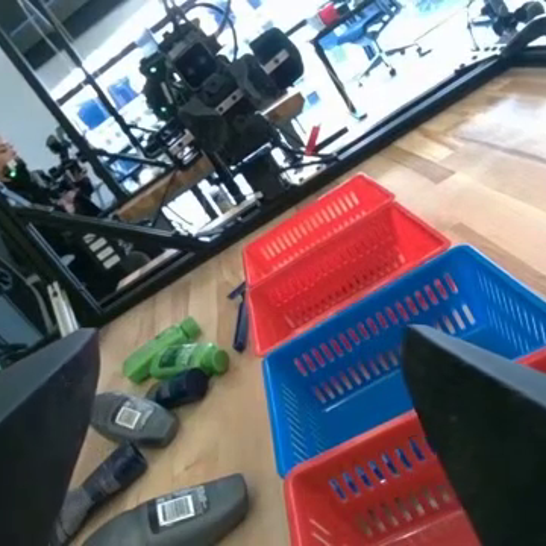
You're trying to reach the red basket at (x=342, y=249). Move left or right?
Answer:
Right.
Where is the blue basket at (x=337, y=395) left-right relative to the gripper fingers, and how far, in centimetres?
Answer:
Right by 7.3 cm.
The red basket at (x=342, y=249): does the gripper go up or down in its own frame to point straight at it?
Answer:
Down.
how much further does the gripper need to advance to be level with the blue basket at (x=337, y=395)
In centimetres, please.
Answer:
19.8 cm.
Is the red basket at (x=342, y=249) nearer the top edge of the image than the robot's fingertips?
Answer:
Yes.
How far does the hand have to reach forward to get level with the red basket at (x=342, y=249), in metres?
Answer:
0.319 m.
